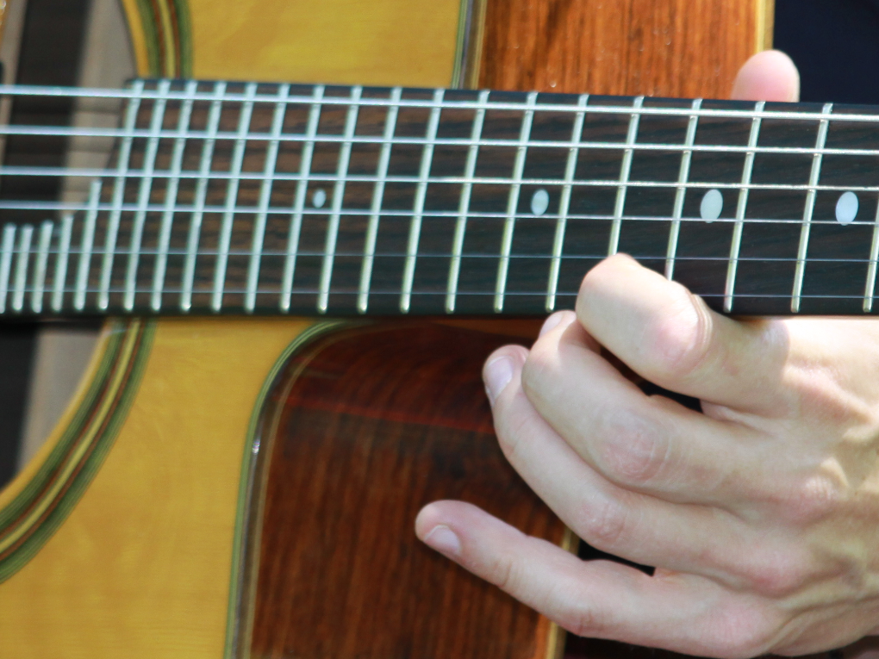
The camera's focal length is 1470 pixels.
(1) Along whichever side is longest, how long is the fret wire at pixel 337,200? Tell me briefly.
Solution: Around 5.3 cm long.
